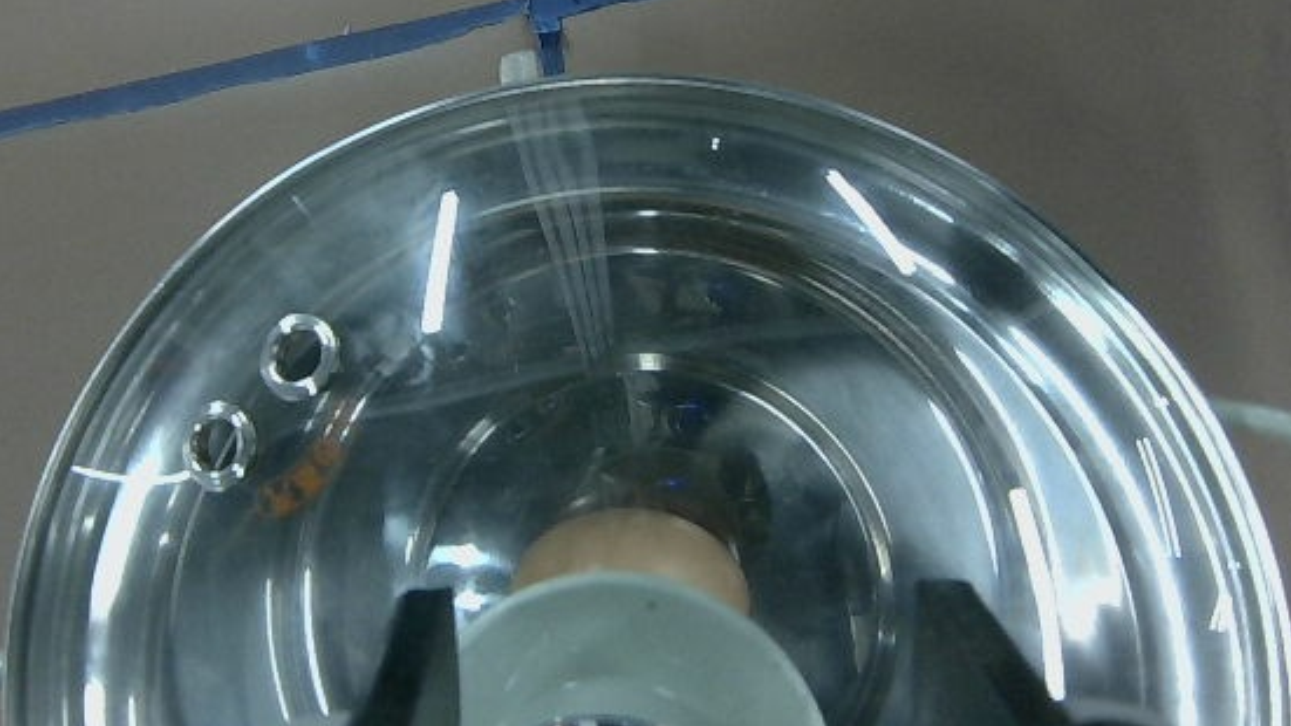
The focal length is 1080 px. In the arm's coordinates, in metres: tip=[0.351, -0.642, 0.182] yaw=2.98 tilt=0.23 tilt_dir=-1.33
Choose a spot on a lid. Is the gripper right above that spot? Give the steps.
Lid: at (216, 544)
Spot straight below the gripper: (684, 620)
Error right in the image: about -0.102 m
Error up in the image: about 0.004 m
Image right, in the arm's axes = (cos(yaw), sin(yaw)) = (cos(2.98), sin(2.98)) = (-0.987, 0.161)
Image up, in the arm's axes = (-sin(yaw), cos(yaw)) = (-0.161, -0.987)
Move = error right * image right + error up * image up = -0.102 * (-0.987, 0.161) + 0.004 * (-0.161, -0.987) = (0.100, -0.020) m
Target = tip + move = (0.351, -0.642) + (0.100, -0.020) = (0.451, -0.662) m
Length of the move = sqrt(0.100^2 + (-0.020)^2) = 0.102 m
Lined up (within 0.02 m)? 0.102 >= 0.02, so no
